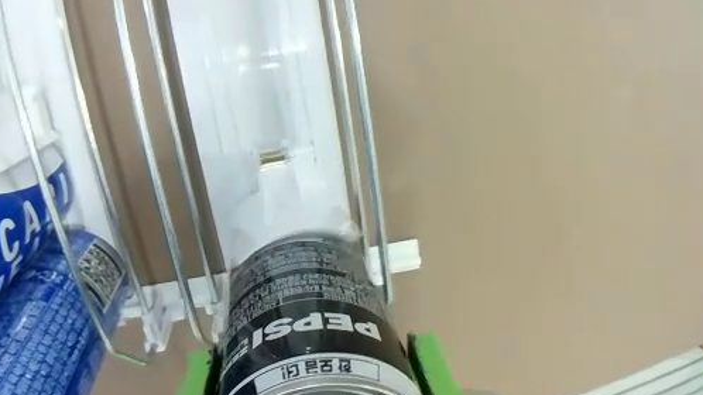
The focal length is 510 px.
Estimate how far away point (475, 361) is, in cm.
29.0
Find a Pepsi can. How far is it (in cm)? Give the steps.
Position in the image: (315, 340)
Edge pixels: (219, 378), (417, 378)
Apparent size = 417 - 219 = 198 px
True size ≈ 4.7 cm
Depth = focal length · true size / apparent size = 510 · 4.7 / 198 = 12.1 cm
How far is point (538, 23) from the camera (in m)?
0.225
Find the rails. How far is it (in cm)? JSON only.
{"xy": [346, 74], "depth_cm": 22.9}
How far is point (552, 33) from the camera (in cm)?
22.7
